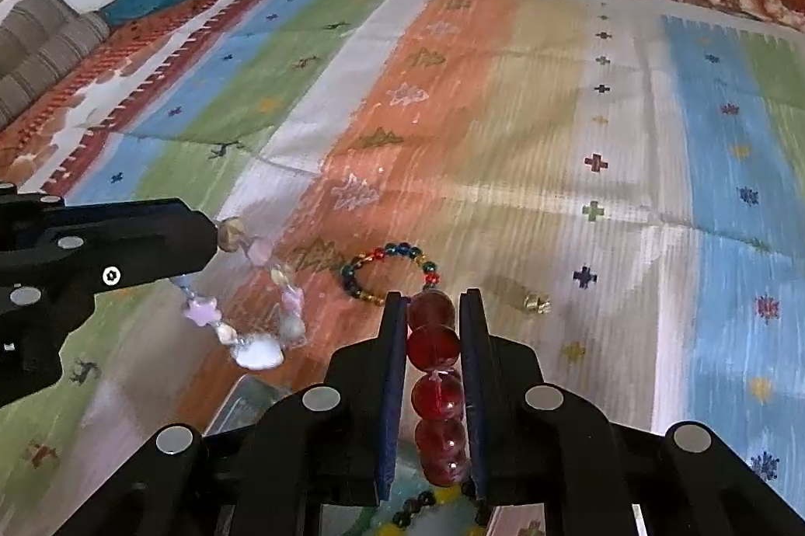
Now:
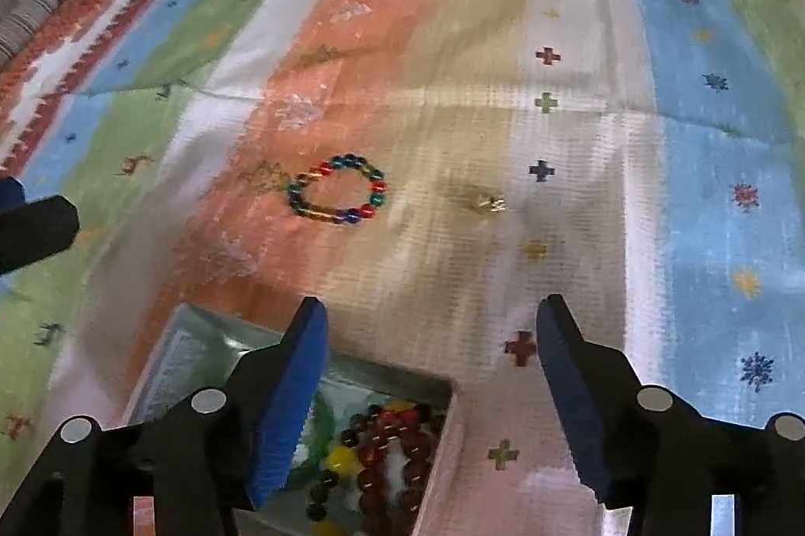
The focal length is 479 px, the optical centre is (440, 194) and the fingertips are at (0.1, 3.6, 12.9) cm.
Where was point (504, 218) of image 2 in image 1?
[548, 319]
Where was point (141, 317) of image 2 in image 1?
[187, 373]
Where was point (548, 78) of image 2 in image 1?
[596, 185]
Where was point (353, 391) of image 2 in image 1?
[404, 473]
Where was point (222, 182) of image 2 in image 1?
[276, 254]
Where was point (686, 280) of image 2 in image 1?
[707, 386]
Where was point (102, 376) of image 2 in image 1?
[142, 423]
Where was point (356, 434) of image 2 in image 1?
[408, 516]
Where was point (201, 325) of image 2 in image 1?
[254, 391]
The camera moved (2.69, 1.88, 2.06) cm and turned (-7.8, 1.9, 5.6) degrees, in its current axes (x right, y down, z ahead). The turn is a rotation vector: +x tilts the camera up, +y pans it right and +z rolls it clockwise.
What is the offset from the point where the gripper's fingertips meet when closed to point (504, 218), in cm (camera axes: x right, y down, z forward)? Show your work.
In image 1: (548, 319)
Lens distortion: too large to triangulate
Depth ≈ 28.6 cm
Right of the camera = (x - centre x) · depth / focal length = (504 - 440) · 28.6 / 479 = 3.8 cm
Down from the camera = (y - centre y) · depth / focal length = (218 - 194) · 28.6 / 479 = 1.4 cm
From the fingertips = (right, down, depth) - fingertips = (3.8, 1.4, 28.6) - (0.1, 3.6, 12.9) = (3.7, -2.2, 15.7) cm
Between the fingers? no
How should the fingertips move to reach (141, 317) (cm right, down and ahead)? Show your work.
In image 1: (187, 373)
Lens distortion: too large to triangulate
Depth ≈ 25.9 cm
Right of the camera ≈ -19.4 cm
Down from the camera ≈ 8.0 cm
From the fingertips = (right, down, depth) - fingertips = (-19.4, 8.0, 25.9) - (0.1, 3.6, 12.9) = (-19.5, 4.4, 13.0) cm
Between the fingers? no
